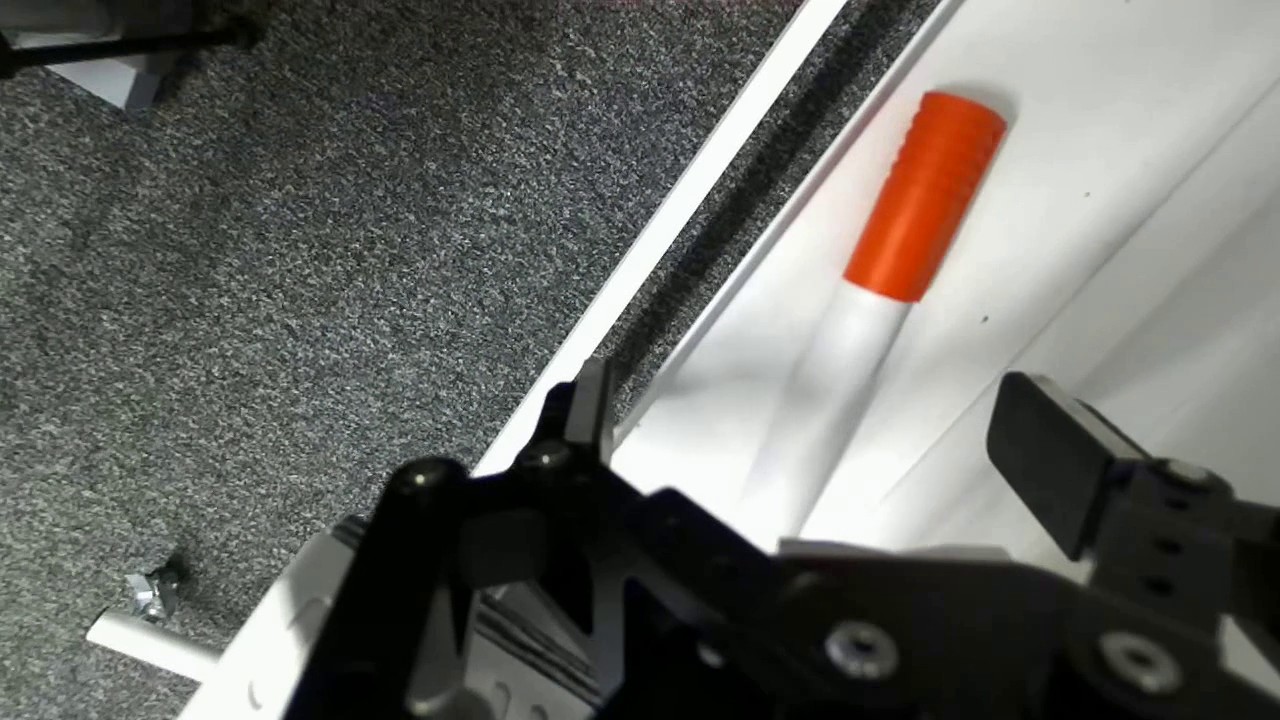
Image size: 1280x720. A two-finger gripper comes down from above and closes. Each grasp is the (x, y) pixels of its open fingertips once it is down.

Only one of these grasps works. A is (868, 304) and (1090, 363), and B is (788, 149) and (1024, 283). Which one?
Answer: B

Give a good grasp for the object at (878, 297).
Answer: [[778, 187], [1026, 271]]

